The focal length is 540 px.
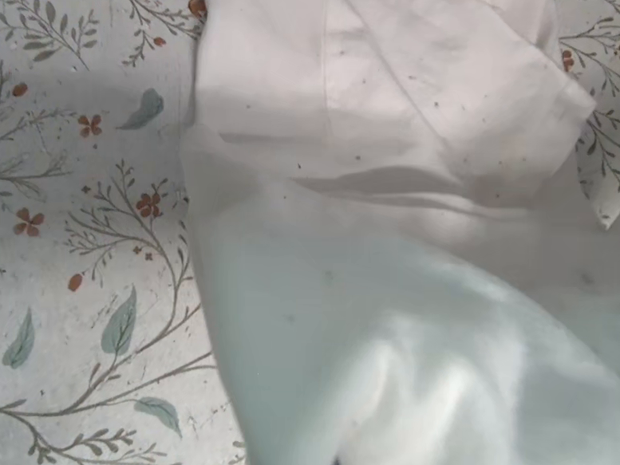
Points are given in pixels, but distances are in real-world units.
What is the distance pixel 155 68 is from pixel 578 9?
282 mm

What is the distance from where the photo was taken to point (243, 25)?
11.38 inches

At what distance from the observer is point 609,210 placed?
13.67 inches

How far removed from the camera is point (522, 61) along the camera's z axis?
32.5cm

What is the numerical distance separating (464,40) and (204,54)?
0.156m

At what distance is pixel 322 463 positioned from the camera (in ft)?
0.295

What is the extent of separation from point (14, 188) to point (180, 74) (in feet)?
0.328

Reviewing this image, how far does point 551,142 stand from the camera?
0.328m

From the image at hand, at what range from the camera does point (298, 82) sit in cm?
29.4

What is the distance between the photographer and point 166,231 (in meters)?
0.278

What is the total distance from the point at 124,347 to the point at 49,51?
0.486 feet

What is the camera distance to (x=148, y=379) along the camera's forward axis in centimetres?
26.9

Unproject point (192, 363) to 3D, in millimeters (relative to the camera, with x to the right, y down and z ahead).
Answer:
(-59, 60, 275)

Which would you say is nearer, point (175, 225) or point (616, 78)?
point (175, 225)

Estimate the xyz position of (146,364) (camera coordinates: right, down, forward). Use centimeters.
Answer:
(-8.1, 6.0, 27.0)

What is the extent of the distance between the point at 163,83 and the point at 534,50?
0.735 ft

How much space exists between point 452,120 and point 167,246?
0.574 ft

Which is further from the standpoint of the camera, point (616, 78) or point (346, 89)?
point (616, 78)

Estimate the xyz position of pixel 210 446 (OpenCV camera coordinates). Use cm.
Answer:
(-4.9, 9.7, 27.3)

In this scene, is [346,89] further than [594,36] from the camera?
No

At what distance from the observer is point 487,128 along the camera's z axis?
0.318m
